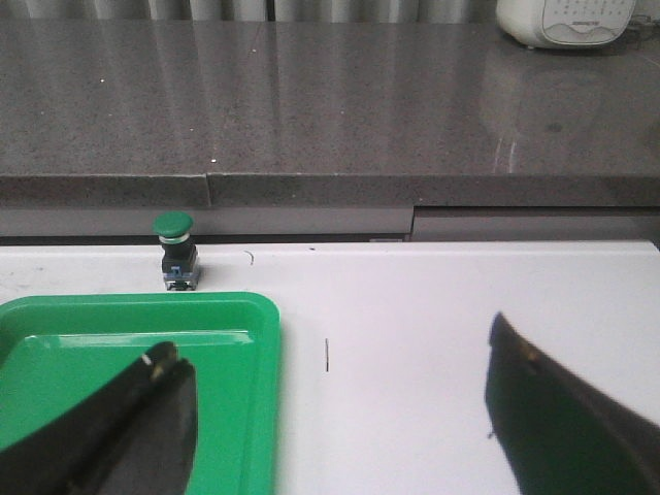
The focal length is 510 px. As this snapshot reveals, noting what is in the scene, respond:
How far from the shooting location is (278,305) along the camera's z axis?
50.7 centimetres

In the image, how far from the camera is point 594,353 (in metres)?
0.46

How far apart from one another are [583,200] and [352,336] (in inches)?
11.85

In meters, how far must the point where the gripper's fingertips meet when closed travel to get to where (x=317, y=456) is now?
0.29

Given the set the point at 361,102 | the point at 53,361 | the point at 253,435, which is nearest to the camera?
the point at 253,435

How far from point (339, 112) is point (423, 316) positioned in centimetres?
30.4

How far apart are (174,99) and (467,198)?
40.9cm

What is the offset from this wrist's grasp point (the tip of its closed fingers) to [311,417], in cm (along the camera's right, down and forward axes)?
(-1.5, 11.3, 29.0)

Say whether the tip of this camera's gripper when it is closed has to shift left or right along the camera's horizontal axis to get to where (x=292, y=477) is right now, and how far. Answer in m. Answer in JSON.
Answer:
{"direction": "left", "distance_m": 0.028}

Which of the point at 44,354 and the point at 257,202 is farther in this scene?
the point at 257,202

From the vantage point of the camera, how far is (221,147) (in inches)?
22.76

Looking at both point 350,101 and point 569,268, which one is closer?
point 569,268

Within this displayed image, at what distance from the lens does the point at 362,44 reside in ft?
3.01

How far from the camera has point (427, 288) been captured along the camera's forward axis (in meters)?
0.53

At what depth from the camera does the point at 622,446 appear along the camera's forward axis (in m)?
0.07

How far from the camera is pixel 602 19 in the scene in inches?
32.90

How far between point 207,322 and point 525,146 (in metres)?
0.41

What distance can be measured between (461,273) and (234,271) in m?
0.24

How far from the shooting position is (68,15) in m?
1.04

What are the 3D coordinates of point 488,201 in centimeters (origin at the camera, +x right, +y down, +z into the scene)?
(17.7, -3.7, 55.8)

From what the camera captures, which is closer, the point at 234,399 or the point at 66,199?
the point at 234,399

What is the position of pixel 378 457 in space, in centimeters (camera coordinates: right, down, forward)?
(3.9, 16.5, 38.0)

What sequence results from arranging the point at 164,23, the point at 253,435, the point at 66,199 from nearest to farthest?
the point at 253,435 < the point at 66,199 < the point at 164,23

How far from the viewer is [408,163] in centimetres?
55.7

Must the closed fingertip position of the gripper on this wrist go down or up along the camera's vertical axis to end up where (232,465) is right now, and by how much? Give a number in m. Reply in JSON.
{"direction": "down", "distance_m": 0.135}

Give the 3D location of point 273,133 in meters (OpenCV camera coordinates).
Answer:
(-0.064, -0.123, 0.611)

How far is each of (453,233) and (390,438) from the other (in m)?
0.28
